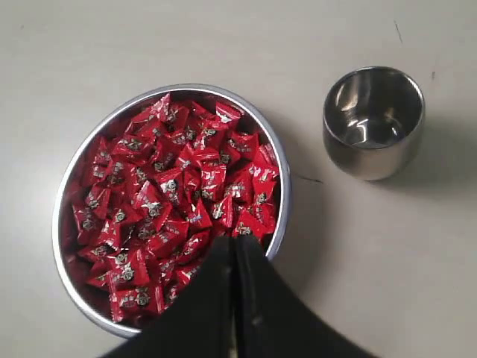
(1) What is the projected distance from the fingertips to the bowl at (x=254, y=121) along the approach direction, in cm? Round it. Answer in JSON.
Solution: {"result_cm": 22}
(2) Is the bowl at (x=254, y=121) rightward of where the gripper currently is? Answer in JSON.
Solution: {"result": true}
